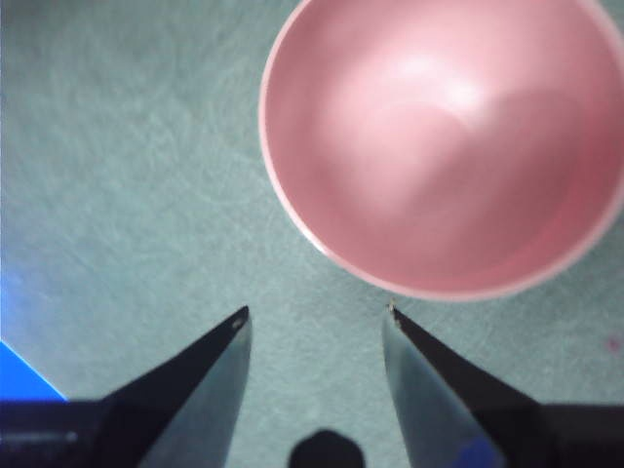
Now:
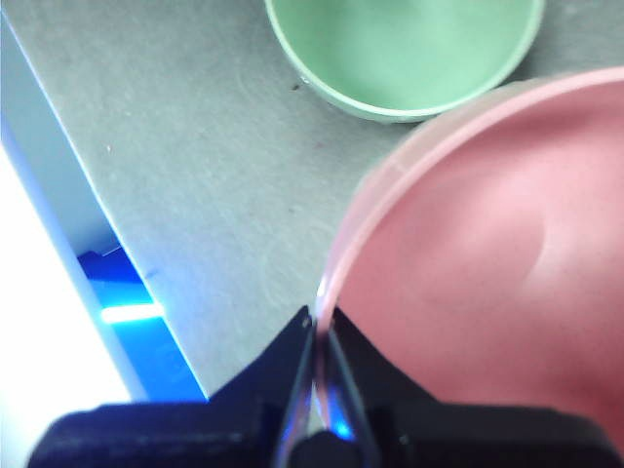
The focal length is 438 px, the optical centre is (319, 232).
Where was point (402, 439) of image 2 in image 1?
on the gripper
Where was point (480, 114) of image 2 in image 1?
moved
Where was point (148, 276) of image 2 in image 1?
out of view
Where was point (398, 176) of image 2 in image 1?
moved
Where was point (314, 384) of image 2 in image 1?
on the gripper
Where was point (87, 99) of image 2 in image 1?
out of view
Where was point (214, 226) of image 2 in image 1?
out of view
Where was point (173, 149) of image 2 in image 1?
out of view
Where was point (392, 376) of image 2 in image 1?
on the gripper
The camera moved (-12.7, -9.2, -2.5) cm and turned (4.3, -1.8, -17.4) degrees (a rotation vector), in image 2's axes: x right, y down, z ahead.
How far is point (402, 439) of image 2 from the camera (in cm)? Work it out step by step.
Same point in image 1: it moves with the camera, so can't triangulate
Depth by eye ≈ 5.3 cm
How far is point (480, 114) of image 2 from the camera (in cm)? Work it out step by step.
Same point in image 1: it moved, so can't triangulate
Depth by eye ≈ 9.8 cm
